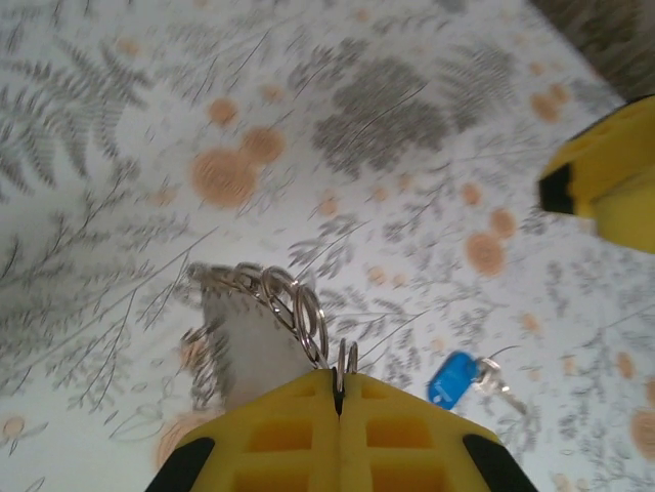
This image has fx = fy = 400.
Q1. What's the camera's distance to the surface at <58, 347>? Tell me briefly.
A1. The surface at <58, 347> sits about 21.4 centimetres away.

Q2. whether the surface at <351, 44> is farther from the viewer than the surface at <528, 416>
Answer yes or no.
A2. yes

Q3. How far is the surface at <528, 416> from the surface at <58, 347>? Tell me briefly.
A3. 31.6 centimetres

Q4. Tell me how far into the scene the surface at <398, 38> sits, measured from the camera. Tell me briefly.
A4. Roughly 39.7 centimetres from the viewpoint.

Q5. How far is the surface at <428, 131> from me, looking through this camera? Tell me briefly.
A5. That's 36.5 centimetres.

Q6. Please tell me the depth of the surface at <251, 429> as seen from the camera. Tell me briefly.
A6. 6.8 centimetres from the camera.

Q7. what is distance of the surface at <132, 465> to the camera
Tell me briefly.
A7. It's roughly 20.6 centimetres from the lens.

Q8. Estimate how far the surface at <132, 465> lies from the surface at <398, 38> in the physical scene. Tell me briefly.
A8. 41.2 centimetres

